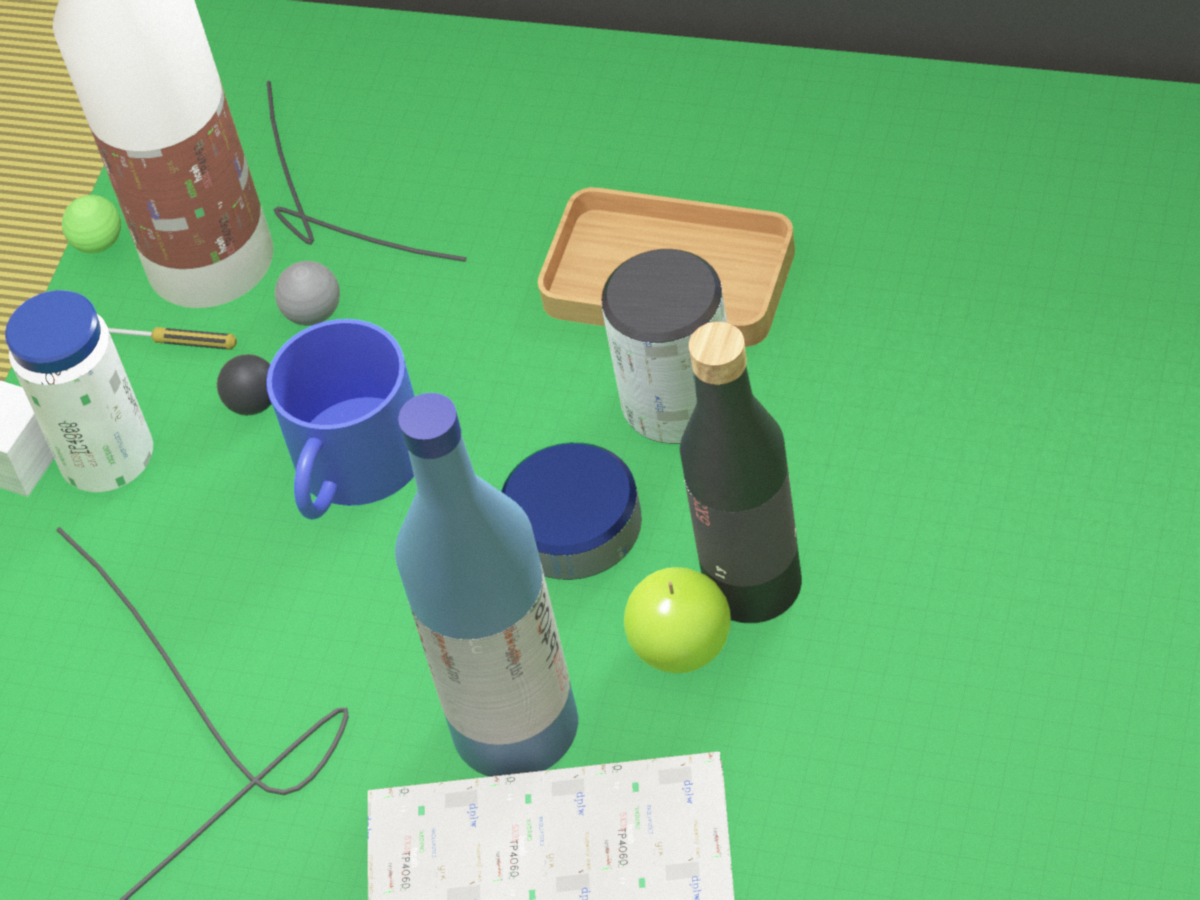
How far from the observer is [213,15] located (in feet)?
7.055

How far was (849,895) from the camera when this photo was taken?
5.435ft

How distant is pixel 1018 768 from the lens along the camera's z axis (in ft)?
5.549

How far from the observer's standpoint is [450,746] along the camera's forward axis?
5.738 feet

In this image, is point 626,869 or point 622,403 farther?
point 622,403

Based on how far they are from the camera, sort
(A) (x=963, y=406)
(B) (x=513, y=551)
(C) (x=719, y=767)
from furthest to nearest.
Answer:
(A) (x=963, y=406) → (C) (x=719, y=767) → (B) (x=513, y=551)

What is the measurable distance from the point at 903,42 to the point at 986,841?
25.15 inches

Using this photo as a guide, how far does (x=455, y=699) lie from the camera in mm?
1671

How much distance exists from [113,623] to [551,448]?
293 mm

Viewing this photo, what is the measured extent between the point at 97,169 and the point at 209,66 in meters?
1.098

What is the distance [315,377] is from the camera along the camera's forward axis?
1.883m

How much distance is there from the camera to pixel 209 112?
186.5cm

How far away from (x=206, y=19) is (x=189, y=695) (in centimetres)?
58.5

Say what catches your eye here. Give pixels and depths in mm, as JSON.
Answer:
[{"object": "can", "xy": [659, 335], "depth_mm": 1776}]

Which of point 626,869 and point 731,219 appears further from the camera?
point 731,219

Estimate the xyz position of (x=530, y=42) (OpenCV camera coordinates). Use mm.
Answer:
(-49, -288, 2093)

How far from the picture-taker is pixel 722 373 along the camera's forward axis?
1606 millimetres

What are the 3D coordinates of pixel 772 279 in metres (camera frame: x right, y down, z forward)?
(0.111, -0.110, 1.905)
